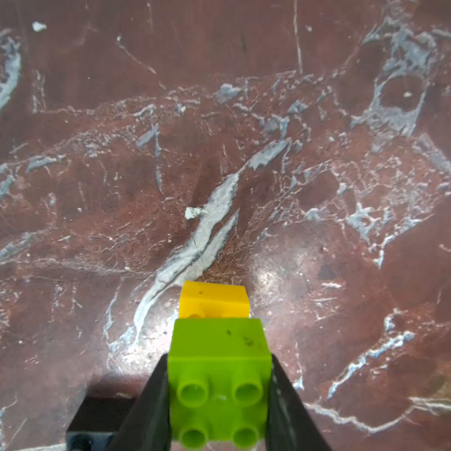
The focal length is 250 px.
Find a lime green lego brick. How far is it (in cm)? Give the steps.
Position in the image: (218, 357)
Edge pixels: (169, 383), (269, 383)
Apparent size = 269 - 169 = 100 px
Actual size ≈ 2.9 cm
Distance from the camera = focal length · actual size / apparent size = 250 · 2.9 / 100 = 7.2 cm
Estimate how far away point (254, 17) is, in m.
0.113
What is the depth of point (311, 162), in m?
0.124
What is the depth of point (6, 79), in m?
0.114
